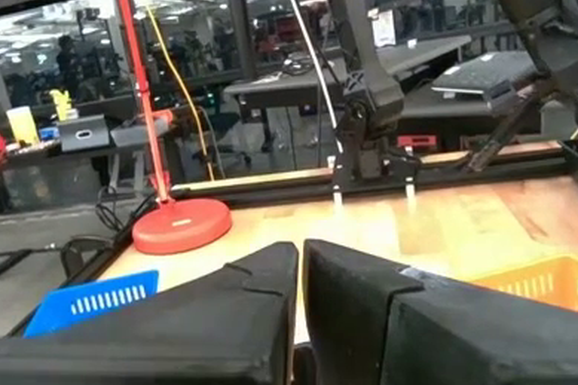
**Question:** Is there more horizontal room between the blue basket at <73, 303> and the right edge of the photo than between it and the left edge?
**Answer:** Yes.

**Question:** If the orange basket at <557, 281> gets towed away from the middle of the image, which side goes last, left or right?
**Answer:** Left.

